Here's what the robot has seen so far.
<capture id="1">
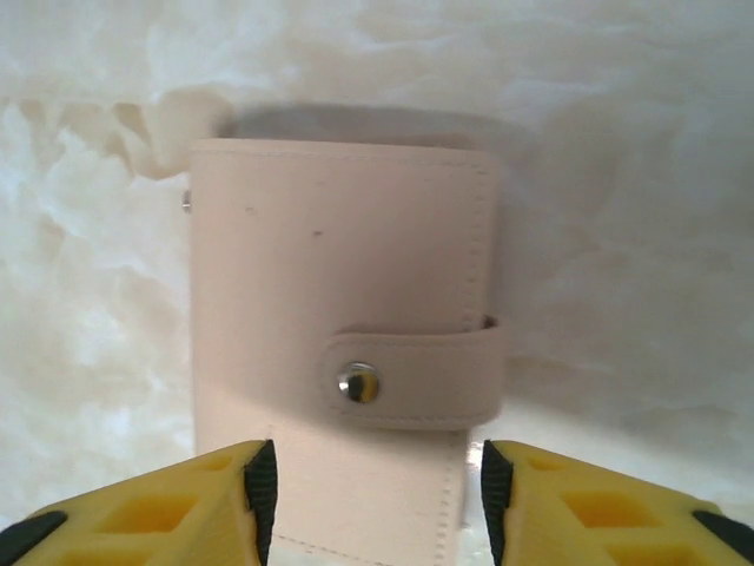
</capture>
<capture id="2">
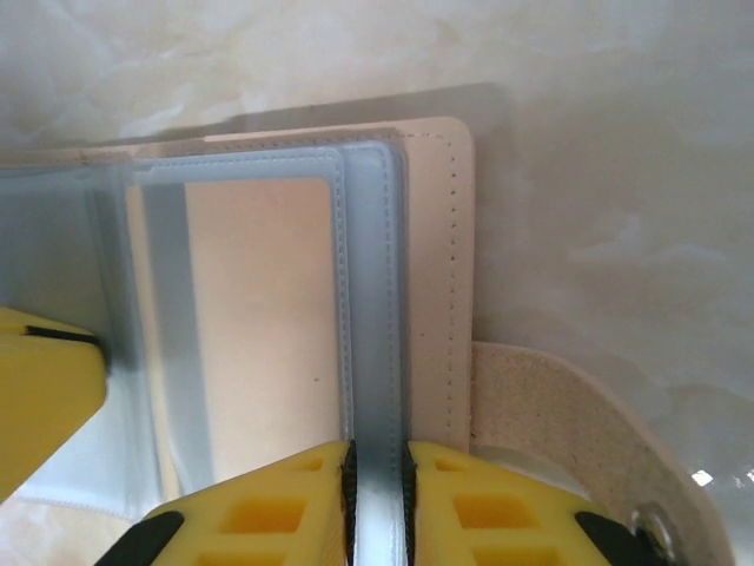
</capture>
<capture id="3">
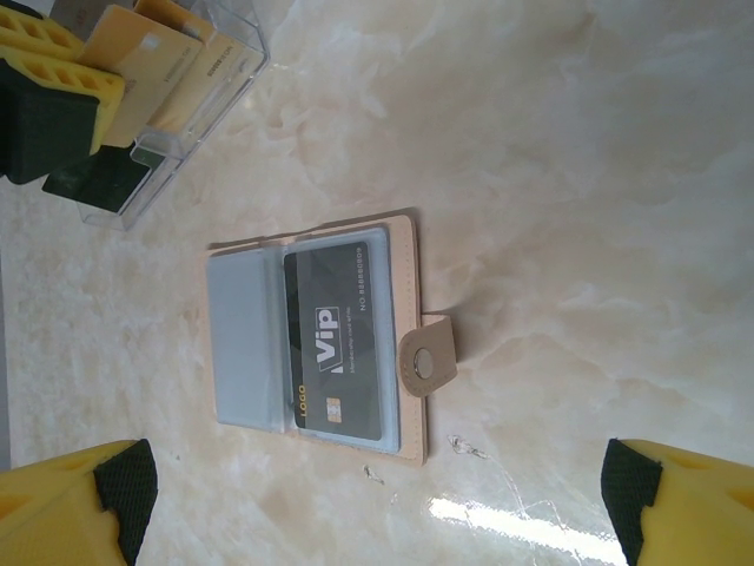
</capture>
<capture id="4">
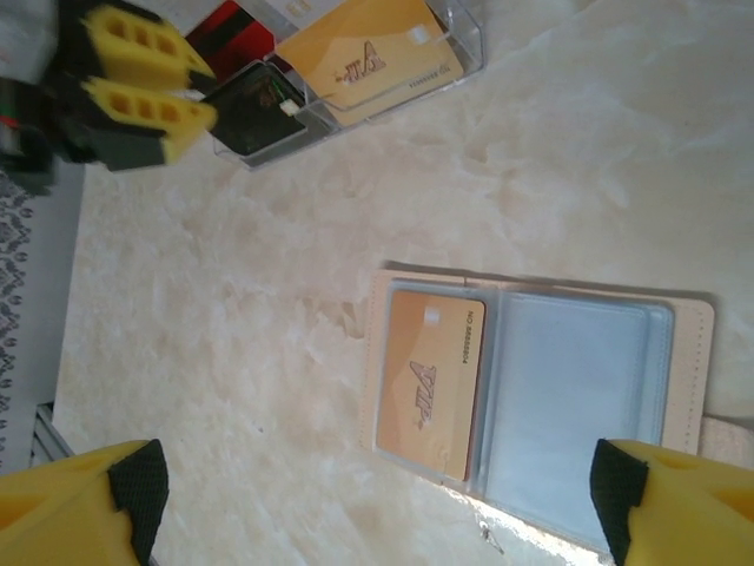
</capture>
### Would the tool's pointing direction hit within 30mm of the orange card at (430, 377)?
No.

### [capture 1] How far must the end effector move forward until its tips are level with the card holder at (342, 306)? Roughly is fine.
23mm in the pointing direction.

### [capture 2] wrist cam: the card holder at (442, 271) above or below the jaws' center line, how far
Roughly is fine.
Move 38mm up.

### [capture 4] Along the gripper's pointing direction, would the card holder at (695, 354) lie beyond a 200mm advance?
No.

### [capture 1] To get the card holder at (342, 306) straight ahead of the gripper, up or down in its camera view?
Up from the camera's view.

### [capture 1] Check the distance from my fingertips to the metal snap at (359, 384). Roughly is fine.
About 18mm.

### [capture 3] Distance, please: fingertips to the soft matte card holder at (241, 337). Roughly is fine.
Around 179mm, I'd say.

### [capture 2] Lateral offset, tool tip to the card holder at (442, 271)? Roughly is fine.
Probably 11mm right.

